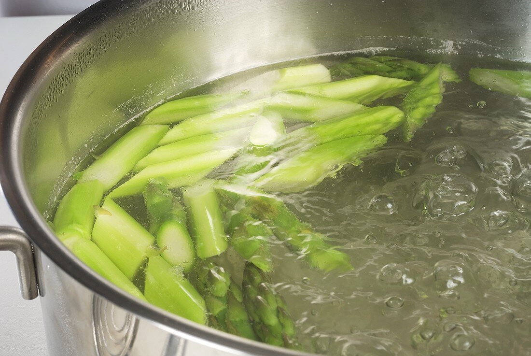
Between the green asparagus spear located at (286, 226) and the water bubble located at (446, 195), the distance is 6 centimeters.
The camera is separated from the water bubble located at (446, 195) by 31 centimeters.
